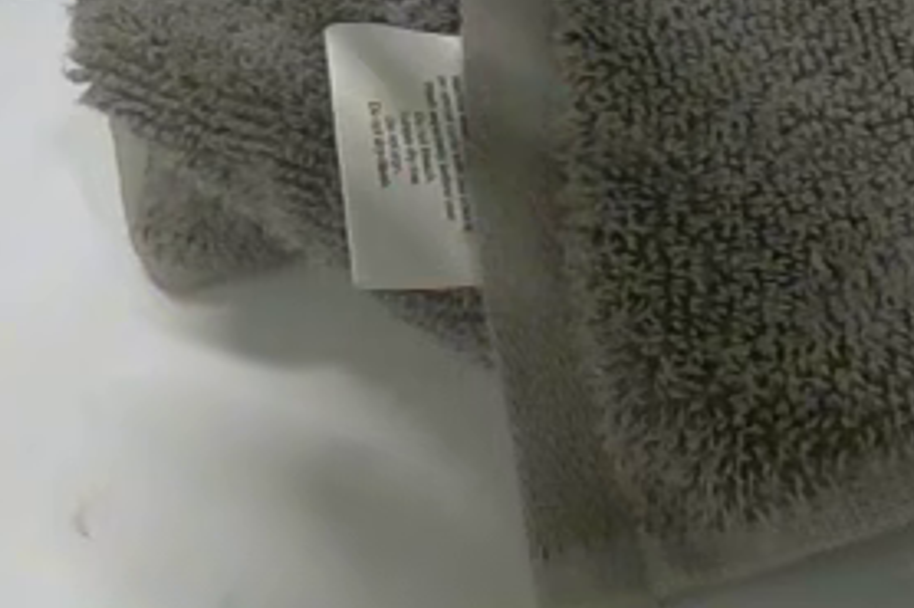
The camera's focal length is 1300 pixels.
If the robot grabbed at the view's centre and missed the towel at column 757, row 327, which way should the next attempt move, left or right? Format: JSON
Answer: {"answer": "right"}
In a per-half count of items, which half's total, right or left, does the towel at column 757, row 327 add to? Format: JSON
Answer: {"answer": "right"}
